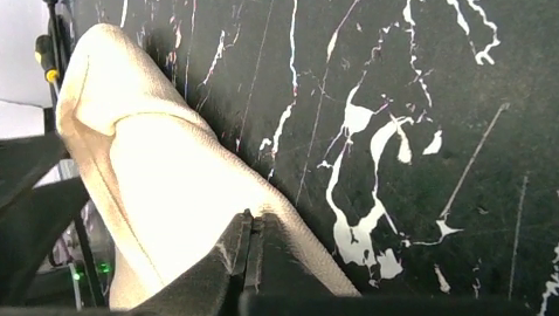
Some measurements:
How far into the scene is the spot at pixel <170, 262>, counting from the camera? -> About 21.2 centimetres
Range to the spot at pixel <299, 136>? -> About 14.0 centimetres
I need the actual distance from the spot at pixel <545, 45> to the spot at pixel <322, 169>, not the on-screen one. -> About 6.6 centimetres
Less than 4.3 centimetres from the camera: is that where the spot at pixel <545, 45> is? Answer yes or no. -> No
